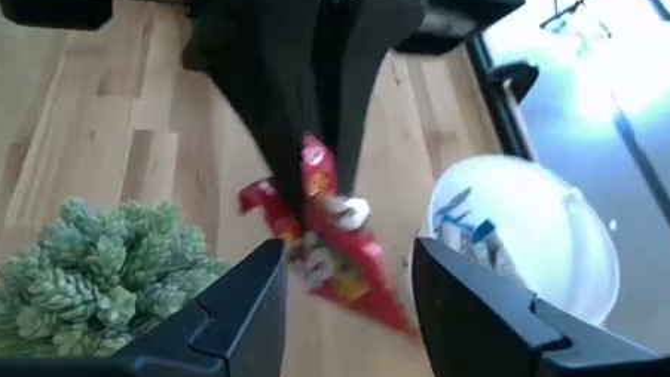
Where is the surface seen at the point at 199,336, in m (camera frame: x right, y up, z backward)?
(-0.018, -0.019, -0.062)

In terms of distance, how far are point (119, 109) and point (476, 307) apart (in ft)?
1.560

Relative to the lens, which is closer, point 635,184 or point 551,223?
point 551,223

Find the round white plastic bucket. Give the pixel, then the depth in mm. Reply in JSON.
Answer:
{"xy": [556, 242], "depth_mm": 410}

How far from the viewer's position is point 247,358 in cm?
6.5

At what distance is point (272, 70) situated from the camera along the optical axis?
5.74 inches

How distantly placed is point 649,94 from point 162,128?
2.520m

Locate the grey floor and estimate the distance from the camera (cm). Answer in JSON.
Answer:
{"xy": [658, 42], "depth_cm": 262.2}

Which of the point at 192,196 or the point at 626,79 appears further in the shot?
the point at 626,79

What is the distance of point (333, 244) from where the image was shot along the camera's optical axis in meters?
0.145

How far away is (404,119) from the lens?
563 mm

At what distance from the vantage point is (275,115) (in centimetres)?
15.0

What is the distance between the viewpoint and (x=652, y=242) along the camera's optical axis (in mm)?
1786

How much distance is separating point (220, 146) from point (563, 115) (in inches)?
77.41

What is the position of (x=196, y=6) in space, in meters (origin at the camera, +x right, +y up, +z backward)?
(-0.043, 0.057, -0.146)

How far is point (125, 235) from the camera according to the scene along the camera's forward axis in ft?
0.879

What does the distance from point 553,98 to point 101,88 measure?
2.060 meters

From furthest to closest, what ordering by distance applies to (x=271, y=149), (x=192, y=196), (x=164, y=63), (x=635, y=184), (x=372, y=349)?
1. (x=635, y=184)
2. (x=164, y=63)
3. (x=192, y=196)
4. (x=372, y=349)
5. (x=271, y=149)

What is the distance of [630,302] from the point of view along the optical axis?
161.4 cm
